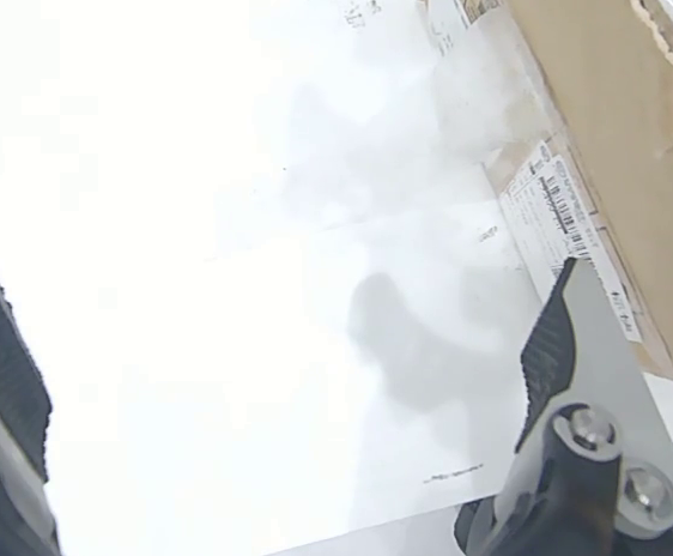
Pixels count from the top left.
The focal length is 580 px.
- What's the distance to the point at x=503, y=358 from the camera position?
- 0.362 m
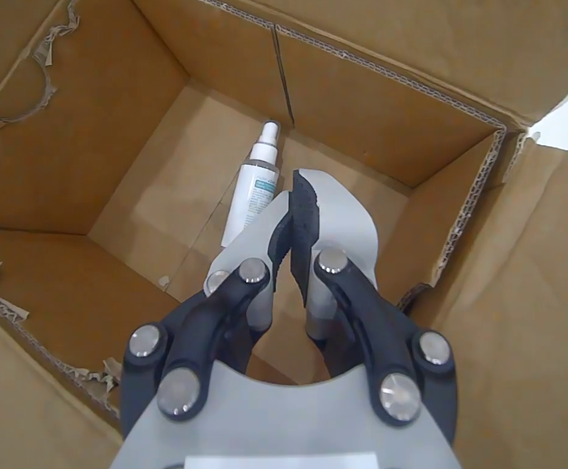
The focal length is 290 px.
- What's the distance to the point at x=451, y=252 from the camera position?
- 0.150 m
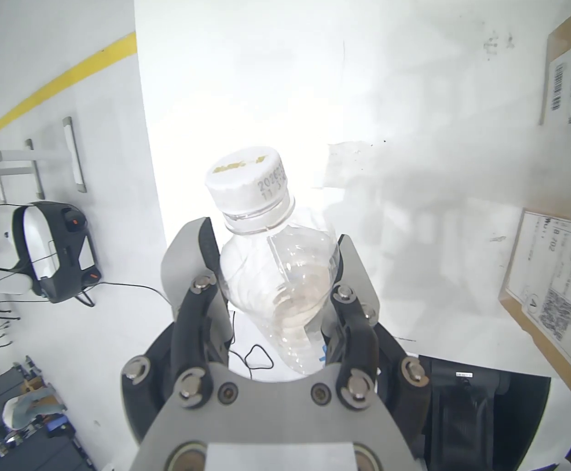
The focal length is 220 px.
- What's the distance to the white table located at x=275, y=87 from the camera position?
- 0.233 m
